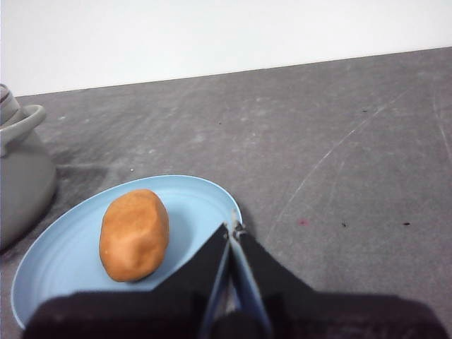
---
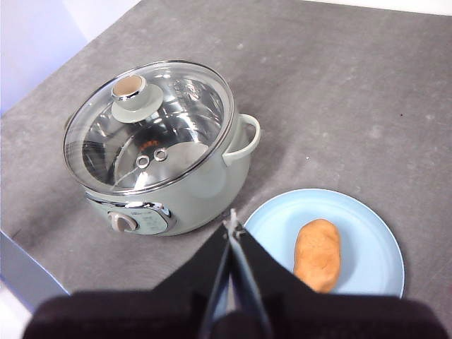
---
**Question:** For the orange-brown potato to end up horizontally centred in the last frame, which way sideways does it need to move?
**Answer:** left

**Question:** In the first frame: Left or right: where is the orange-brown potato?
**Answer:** left

